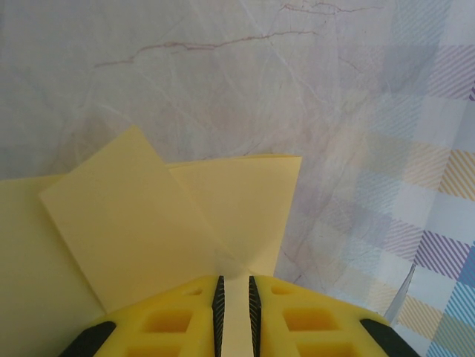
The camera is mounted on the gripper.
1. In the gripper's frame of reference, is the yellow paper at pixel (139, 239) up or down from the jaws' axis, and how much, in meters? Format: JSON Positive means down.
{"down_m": -0.032}
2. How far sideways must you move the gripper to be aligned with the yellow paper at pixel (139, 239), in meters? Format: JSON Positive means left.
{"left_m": 0.022}
